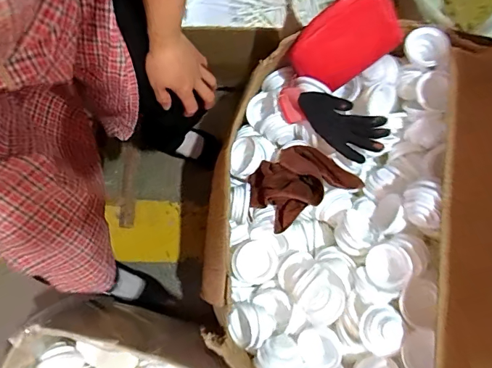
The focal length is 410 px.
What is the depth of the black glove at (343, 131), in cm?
72.3
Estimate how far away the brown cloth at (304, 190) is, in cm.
70.7
